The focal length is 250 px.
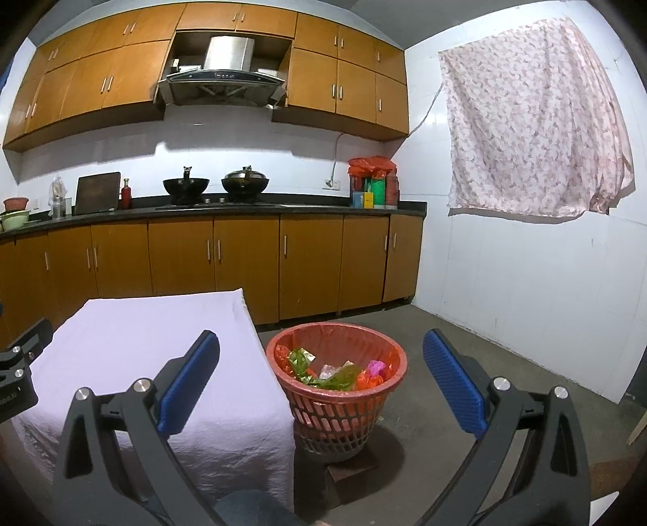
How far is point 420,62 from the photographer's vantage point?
5.168ft

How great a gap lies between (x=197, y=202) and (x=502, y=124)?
203.9 cm

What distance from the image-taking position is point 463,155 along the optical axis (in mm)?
1409

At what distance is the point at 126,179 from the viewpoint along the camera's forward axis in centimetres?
129.5

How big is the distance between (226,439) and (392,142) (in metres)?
2.448

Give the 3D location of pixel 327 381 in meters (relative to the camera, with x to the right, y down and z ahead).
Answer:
(0.010, 0.219, 0.427)

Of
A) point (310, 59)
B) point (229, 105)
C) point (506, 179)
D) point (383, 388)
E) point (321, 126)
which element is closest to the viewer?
point (383, 388)

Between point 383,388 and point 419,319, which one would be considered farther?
point 419,319

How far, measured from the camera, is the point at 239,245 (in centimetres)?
132.3

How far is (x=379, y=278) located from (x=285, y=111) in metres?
1.412

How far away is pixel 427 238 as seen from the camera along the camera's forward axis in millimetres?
1847

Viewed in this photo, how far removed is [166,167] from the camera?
4.857 feet

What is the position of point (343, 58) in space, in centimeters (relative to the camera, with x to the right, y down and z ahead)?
(16.8, -165.4, 148.2)

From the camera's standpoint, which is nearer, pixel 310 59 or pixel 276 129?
pixel 310 59

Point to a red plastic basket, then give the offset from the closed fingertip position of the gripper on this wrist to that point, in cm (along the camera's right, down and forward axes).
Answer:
(336,378), offset (2.6, 17.6, 29.5)

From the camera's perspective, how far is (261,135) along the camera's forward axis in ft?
5.719

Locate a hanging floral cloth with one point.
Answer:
(533, 138)

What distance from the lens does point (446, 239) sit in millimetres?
1680

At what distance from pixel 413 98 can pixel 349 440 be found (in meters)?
2.419
